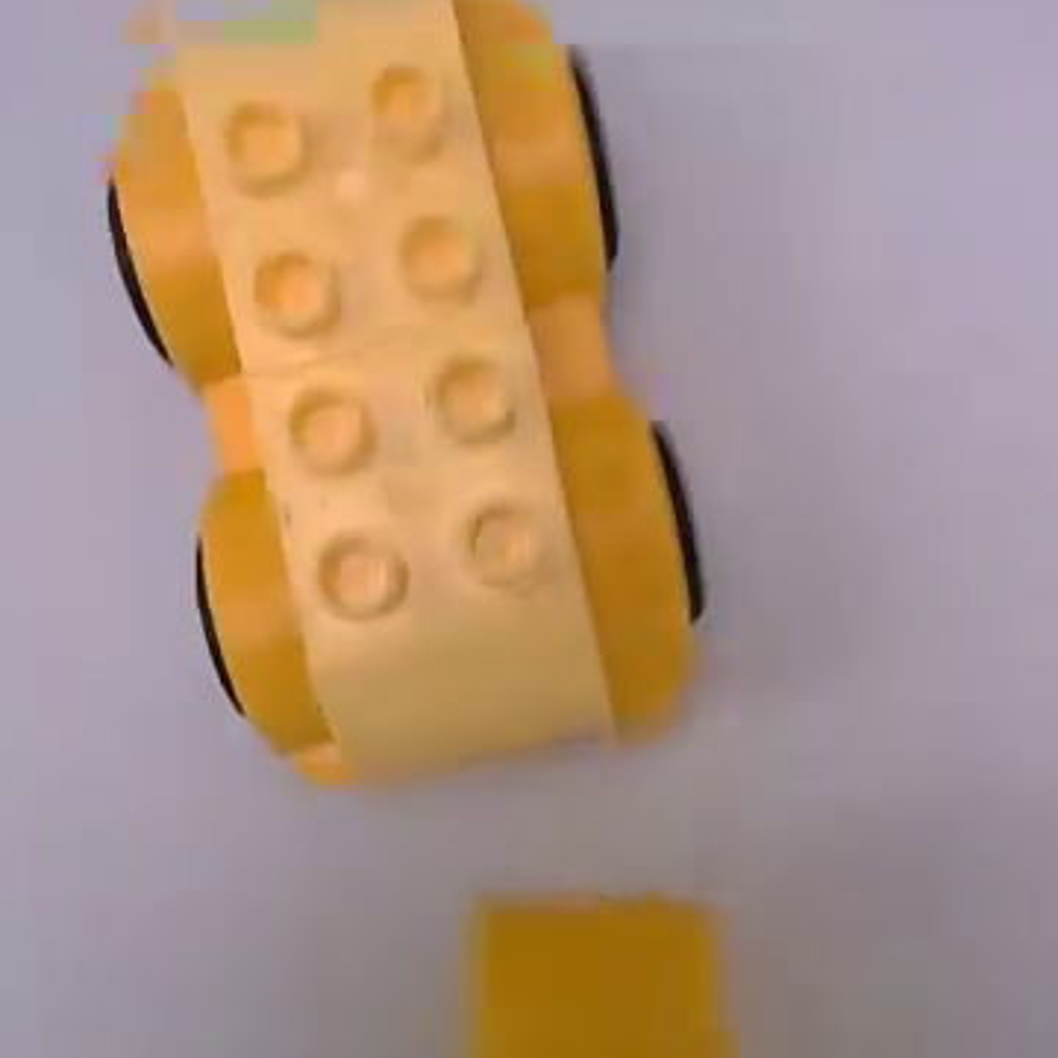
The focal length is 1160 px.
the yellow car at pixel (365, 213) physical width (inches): 2.0
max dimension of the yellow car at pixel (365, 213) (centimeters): 8.4
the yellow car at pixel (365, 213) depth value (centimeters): 12.5
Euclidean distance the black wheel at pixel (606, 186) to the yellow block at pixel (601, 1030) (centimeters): 10.6
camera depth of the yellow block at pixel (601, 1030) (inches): 5.7
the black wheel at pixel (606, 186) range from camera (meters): 0.144
